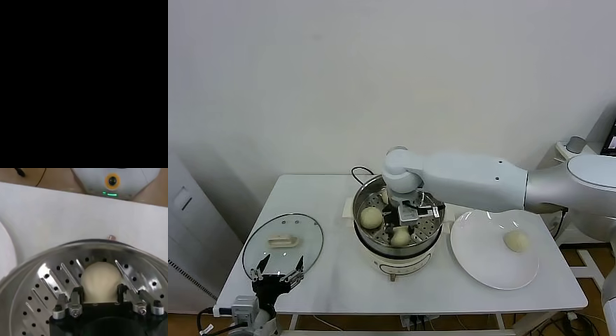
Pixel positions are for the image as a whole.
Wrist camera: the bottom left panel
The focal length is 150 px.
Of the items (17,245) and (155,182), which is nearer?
(17,245)

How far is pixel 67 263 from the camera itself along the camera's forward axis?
25.3cm

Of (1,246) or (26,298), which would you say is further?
(1,246)

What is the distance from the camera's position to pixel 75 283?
0.26 m

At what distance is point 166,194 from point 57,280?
1086 millimetres

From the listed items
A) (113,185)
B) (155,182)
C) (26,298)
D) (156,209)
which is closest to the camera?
(26,298)

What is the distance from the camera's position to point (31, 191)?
0.37 m

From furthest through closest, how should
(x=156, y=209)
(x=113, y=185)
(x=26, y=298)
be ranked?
(x=113, y=185) → (x=156, y=209) → (x=26, y=298)

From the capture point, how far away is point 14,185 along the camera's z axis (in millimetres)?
365

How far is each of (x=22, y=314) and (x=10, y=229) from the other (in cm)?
22.1

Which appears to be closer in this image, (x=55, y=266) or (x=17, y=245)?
(x=55, y=266)

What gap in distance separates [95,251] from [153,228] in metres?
0.21

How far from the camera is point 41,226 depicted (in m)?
0.38

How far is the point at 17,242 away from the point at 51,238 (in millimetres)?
85

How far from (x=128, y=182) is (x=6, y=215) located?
2.296 feet

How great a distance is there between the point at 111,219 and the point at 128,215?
44 millimetres

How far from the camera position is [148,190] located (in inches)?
40.31

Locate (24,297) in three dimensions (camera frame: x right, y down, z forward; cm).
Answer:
(-9.3, 7.3, 24.2)

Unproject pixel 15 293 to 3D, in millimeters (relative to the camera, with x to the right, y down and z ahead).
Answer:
(-102, 63, 230)

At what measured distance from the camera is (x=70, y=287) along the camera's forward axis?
262 millimetres

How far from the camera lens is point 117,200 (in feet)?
1.19

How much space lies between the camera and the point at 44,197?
0.37 metres

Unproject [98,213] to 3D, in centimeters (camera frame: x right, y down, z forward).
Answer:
(3.6, -9.4, 36.7)
